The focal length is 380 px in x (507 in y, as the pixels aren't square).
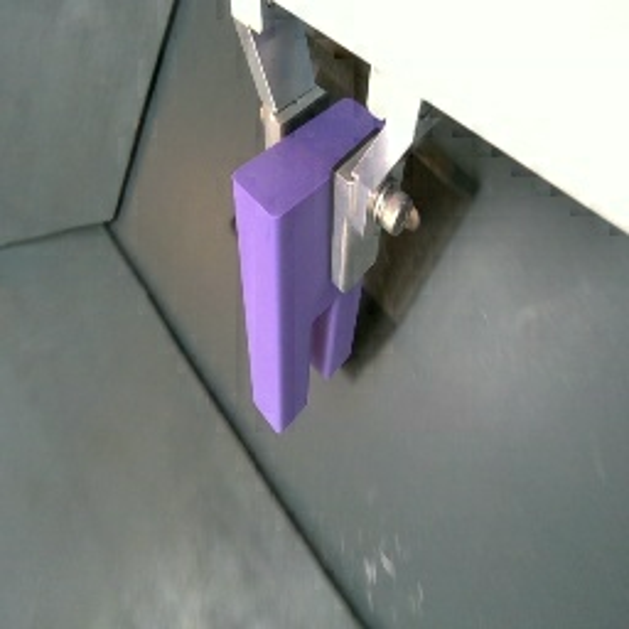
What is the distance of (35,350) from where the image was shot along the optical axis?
13.95 inches

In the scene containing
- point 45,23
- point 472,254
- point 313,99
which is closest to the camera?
point 313,99

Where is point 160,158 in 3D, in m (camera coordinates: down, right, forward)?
(-0.109, -0.136, 0.354)

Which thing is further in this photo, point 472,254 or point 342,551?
point 342,551

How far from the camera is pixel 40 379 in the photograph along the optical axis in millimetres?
344

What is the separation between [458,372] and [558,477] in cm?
6.6

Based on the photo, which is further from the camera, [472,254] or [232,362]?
[232,362]

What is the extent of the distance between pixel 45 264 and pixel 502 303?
41.8 cm

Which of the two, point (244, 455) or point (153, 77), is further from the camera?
point (153, 77)

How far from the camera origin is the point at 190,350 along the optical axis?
35.6 cm

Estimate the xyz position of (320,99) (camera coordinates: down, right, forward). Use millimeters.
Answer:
(-55, 5, 129)

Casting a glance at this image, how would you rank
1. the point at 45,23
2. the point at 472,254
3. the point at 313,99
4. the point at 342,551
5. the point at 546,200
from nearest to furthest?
the point at 313,99 < the point at 546,200 < the point at 472,254 < the point at 342,551 < the point at 45,23

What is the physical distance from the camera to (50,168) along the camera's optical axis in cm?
36.6

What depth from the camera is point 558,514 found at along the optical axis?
209mm

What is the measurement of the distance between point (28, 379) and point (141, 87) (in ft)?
0.73

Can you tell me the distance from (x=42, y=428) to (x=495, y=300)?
1.189 feet

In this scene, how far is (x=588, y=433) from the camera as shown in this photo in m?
0.20

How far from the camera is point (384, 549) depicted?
0.878ft

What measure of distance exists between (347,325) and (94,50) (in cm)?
30.8

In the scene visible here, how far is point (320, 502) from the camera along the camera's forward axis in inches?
11.55

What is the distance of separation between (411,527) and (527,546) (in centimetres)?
6.8

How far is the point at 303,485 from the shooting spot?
0.30 metres

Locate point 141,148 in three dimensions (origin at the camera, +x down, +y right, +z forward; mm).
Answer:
(-120, -160, 367)
